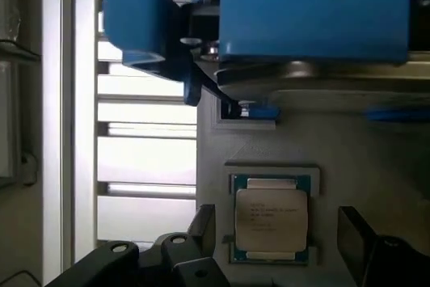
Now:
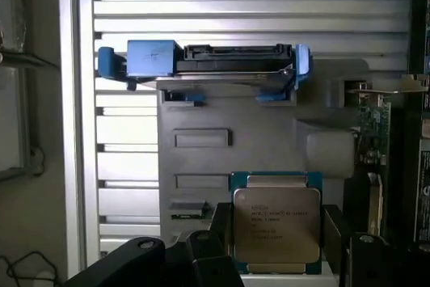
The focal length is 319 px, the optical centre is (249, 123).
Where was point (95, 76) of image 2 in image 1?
[98, 73]
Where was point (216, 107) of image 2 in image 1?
[296, 130]
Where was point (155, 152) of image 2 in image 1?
[190, 198]
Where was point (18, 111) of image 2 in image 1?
[9, 114]
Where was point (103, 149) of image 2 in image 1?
[105, 191]
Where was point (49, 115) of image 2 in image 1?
hidden
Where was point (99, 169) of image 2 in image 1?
[99, 223]
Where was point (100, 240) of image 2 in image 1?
out of view
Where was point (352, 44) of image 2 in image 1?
out of view
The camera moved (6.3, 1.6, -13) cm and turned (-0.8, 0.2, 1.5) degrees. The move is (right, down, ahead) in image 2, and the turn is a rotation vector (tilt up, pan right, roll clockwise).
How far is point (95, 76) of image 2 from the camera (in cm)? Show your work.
In image 1: (98, 73)
Lens distortion: small
Corrected for the turn = (98, 73) rotated by (0.8, -0.2, -1.5) degrees = (95, 72)
Parallax in y = 72 - 76 = -4 px, too small to triangulate
Depth ≈ 33.8 cm
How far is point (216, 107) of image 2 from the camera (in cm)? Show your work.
In image 1: (296, 130)
Lens distortion: small
Corrected for the turn = (296, 130) rotated by (0.8, -0.2, -1.5) degrees = (295, 124)
Parallax in x = 295 - 216 = 79 px
Pixels from centre = 295 - 249 = 46 px
Depth = (focal length · move right - pixels from centre · move ahead) / parallax = (319 · 6.3 - 46 · (-13)) / 79 = (2009.7 - (-598)) / 79 = 2607.7 / 79 = 33.0 cm
